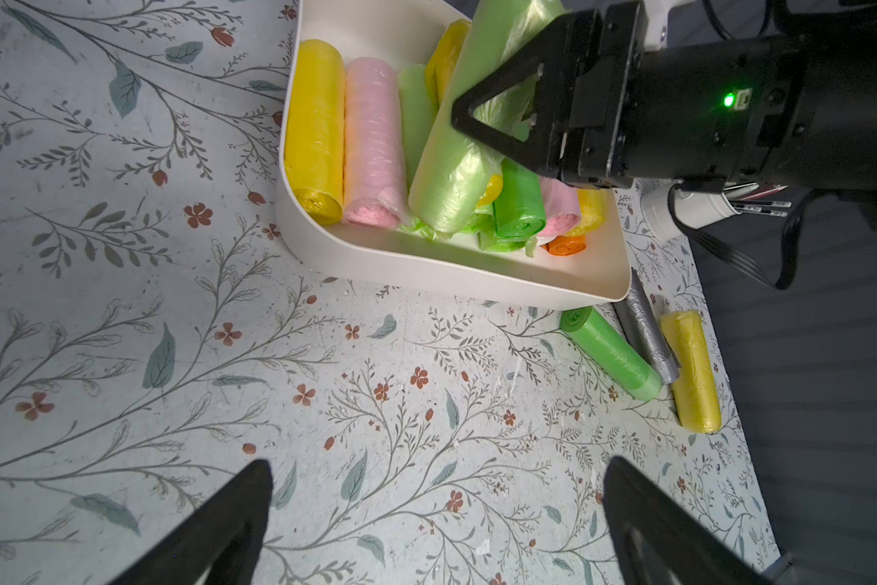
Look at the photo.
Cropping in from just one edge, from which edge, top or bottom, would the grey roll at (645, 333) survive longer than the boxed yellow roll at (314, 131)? top
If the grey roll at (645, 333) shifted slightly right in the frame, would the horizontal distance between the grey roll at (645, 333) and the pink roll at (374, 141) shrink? no
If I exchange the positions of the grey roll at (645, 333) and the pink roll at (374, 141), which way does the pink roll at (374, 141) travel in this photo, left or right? right
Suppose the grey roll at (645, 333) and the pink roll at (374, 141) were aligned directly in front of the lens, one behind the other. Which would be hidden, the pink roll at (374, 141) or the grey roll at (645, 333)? the grey roll
